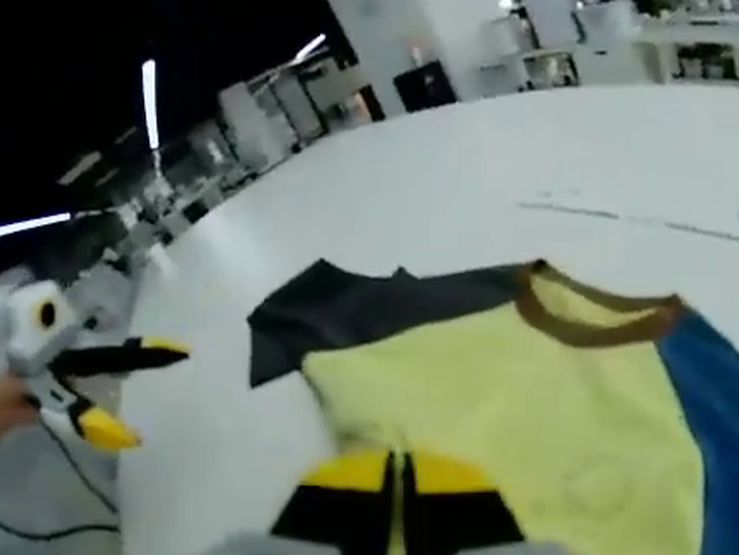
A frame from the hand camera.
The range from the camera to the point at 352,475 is 9.1cm.
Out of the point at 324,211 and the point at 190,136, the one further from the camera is the point at 190,136.
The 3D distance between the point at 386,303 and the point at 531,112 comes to 60.4cm.
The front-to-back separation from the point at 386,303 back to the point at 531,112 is 33.4cm.
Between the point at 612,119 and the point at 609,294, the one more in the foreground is the point at 609,294.
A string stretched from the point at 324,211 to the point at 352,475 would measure 64.3cm.
